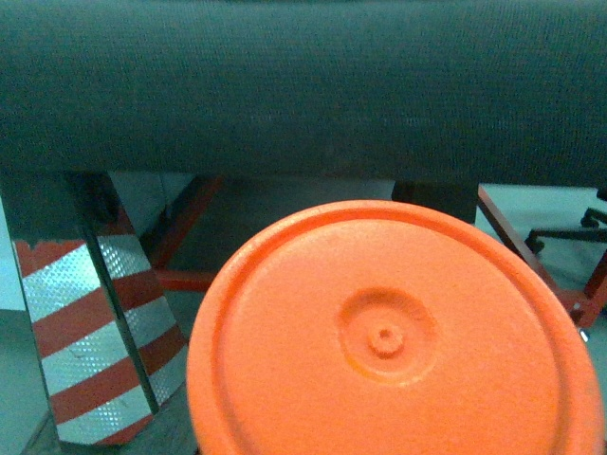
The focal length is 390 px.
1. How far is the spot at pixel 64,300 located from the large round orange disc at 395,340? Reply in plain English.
My estimate is 0.605 m.
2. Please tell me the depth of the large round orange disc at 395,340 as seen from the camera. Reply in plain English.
About 0.066 m.
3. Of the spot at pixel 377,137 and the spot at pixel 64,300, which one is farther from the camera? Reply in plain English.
The spot at pixel 64,300 is more distant.
